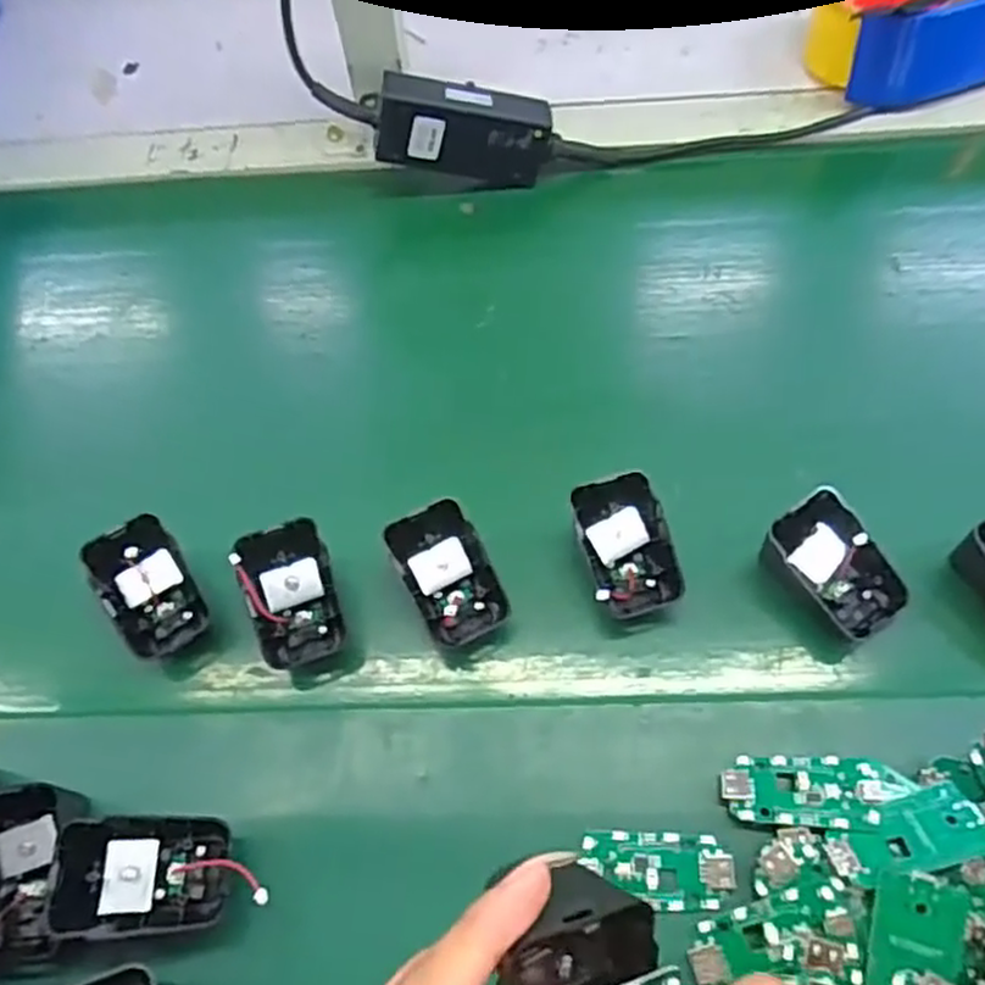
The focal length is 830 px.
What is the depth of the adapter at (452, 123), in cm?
56.1
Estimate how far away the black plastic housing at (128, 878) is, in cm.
35.0
